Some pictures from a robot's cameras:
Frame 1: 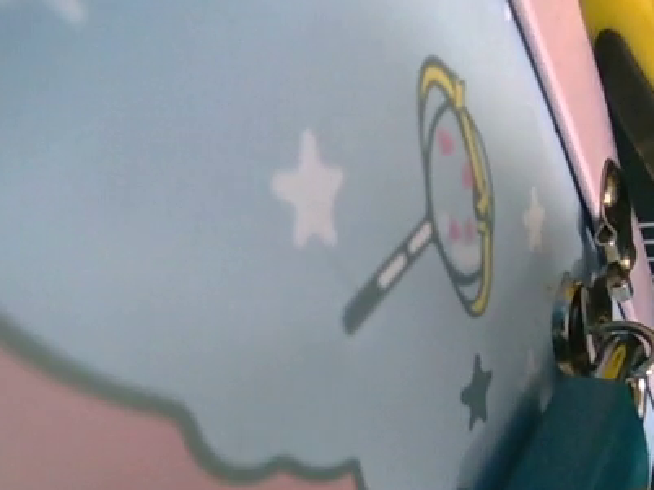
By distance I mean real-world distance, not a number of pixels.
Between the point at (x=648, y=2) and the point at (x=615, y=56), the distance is 0.8 cm.
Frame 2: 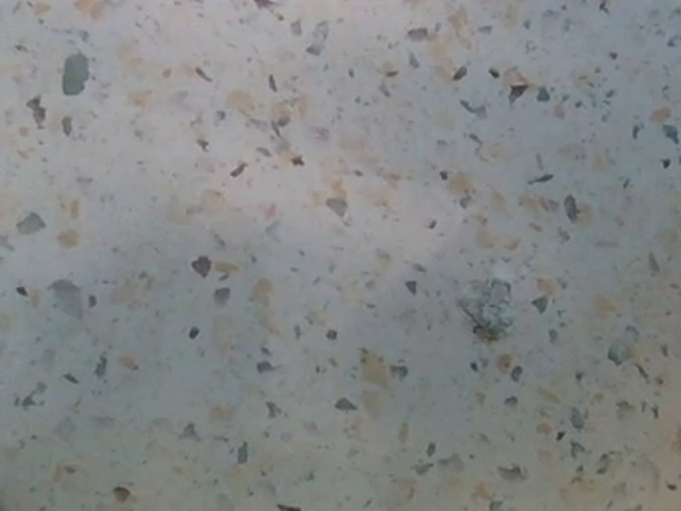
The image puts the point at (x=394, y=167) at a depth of 10.7 cm.
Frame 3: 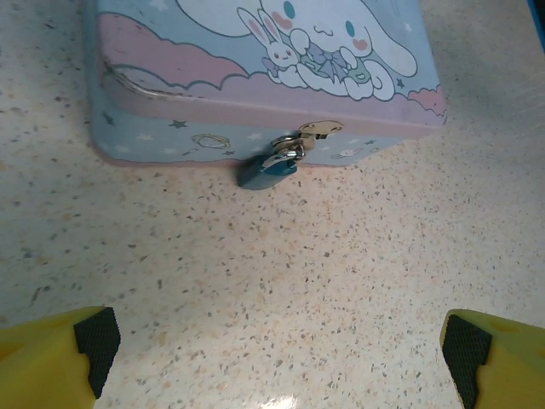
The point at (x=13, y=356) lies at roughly 6.5 cm from the camera.
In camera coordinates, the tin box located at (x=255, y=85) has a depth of 11.7 cm.
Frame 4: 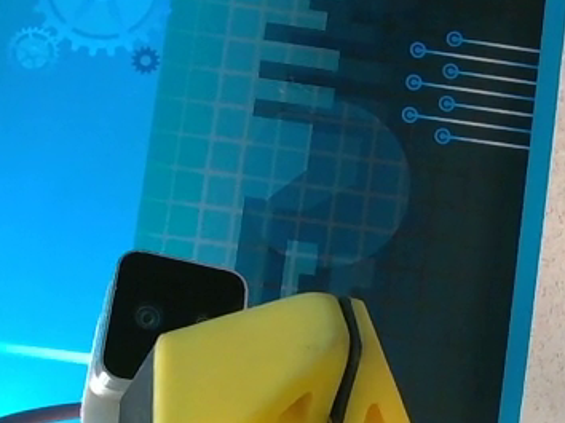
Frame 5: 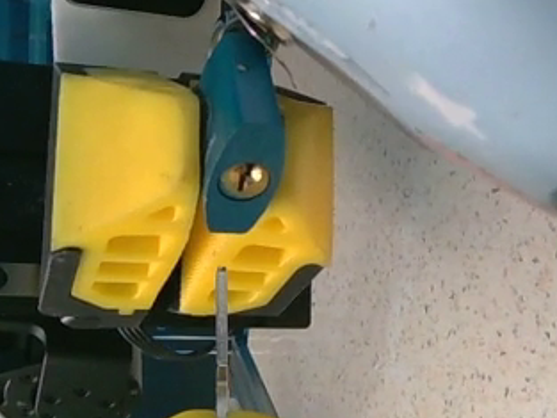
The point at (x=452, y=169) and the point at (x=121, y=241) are 22.2 cm apart.
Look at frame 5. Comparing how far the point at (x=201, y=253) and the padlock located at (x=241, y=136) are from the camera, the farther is the point at (x=201, y=253).
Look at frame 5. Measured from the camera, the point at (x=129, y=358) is 28.0 cm away.
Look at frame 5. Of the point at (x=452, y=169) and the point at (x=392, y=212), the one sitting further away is the point at (x=392, y=212).
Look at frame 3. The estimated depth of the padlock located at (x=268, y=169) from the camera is 17.1 cm.
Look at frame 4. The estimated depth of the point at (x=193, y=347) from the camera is 11.1 cm.
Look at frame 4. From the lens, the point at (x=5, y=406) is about 65.5 cm away.
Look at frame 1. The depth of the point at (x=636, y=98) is 8.1 cm.
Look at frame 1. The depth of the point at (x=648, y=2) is 7.4 cm.
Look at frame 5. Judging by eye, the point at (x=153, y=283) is 14.7 cm from the camera.
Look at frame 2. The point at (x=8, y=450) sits 9.3 cm from the camera.
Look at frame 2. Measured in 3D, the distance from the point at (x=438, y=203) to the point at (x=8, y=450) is 6.4 cm.
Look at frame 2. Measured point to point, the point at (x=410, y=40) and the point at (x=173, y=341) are 5.3 cm apart.
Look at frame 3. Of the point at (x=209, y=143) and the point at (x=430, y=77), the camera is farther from the point at (x=430, y=77).
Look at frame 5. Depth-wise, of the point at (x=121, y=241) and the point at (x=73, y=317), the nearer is the point at (x=121, y=241).
